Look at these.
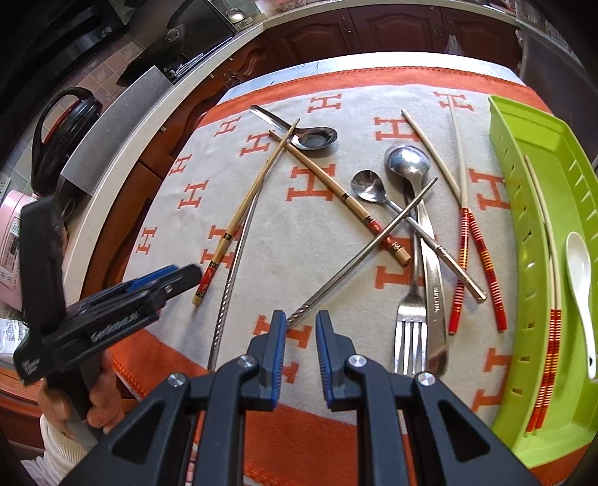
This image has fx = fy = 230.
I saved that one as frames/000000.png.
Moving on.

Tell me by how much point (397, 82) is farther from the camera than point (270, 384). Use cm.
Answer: Point (397, 82) is more remote from the camera than point (270, 384) by 16.0 cm.
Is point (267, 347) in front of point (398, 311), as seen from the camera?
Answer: Yes
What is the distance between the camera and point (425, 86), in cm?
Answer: Looking through the camera, point (425, 86) is about 21.0 cm away.
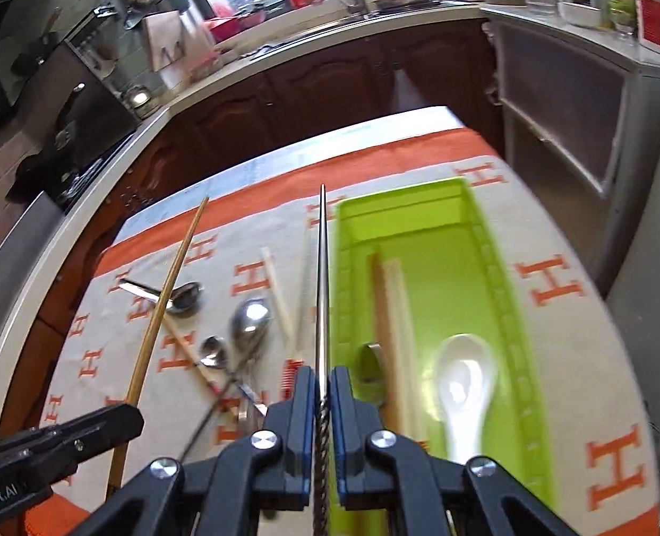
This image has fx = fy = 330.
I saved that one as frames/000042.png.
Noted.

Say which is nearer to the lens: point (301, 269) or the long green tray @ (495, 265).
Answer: Depth-wise, of point (301, 269) and the long green tray @ (495, 265), the nearer is the long green tray @ (495, 265).
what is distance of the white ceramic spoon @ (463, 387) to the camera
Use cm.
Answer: The estimated depth of the white ceramic spoon @ (463, 387) from the camera is 18.1 cm.
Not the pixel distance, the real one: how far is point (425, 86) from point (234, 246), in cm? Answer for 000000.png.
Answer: Going straight from point (425, 86) to point (234, 246) covers 32.3 cm.
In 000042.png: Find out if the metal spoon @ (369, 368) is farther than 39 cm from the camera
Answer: No
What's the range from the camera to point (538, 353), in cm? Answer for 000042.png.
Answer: The distance between the lens and point (538, 353) is 18.3 cm.
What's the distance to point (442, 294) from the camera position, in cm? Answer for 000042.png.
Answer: The photo places point (442, 294) at a depth of 24.0 cm.
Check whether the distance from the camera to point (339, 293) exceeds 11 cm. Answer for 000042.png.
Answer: Yes
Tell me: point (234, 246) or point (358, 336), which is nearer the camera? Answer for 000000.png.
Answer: Looking at point (234, 246) and point (358, 336), what sits nearer the lens is point (358, 336).
